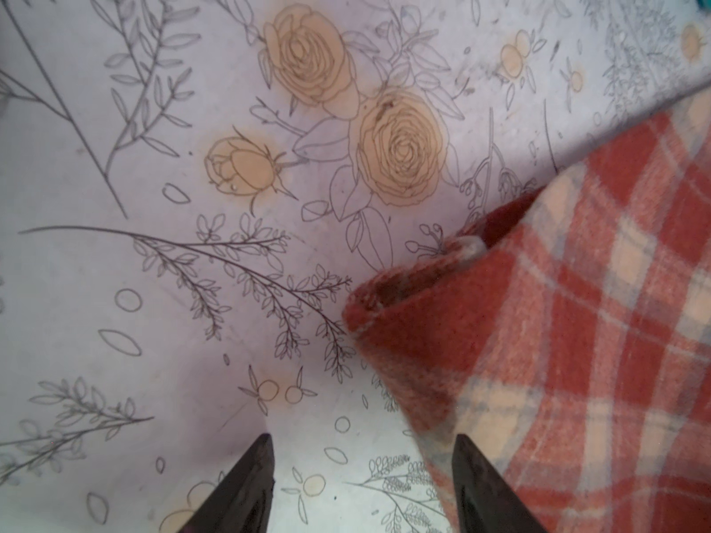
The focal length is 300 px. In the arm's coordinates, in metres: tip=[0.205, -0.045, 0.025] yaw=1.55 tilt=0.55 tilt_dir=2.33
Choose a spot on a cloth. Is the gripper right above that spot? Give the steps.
Cloth: at (597, 334)
Spot straight below the gripper: (341, 420)
Gap right in the picture ≈ 0.131 m
Gap up in the picture ≈ 0.020 m
Picture right, in the arm's axes = (cos(yaw), sin(yaw)) = (cos(1.55), sin(1.55)) = (0.021, 1.000)
Picture up, in the arm's axes = (-sin(yaw), cos(yaw)) = (-1.000, 0.021)
Move = gap right × picture right + gap up × picture up = 0.131 × (0.021, 1.000) + 0.020 × (-1.000, 0.021) = (-0.017, 0.131) m
New position = tip + move = (0.205, -0.045) + (-0.017, 0.131) = (0.188, 0.086) m
Length of the move = √((-0.017)² + 0.131²) = 0.132 m
Lined up (within 0.02 m)? 0.132 ≥ 0.02, so no
